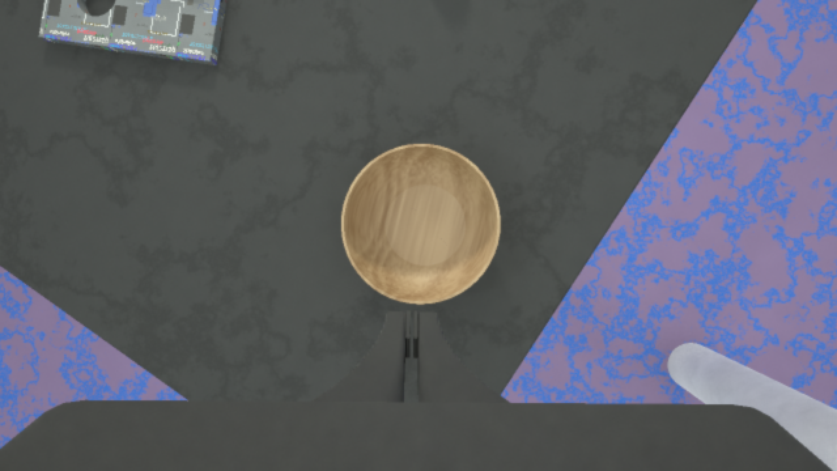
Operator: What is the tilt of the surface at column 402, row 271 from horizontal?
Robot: 42 deg
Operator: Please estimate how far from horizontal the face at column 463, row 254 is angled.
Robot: 39 deg
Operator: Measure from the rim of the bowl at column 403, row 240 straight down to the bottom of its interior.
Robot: 0.037 meters
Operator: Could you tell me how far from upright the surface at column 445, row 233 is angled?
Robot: 90 deg
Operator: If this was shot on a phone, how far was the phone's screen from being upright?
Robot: 83 deg
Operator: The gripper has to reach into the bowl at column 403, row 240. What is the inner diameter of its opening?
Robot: 0.106 meters
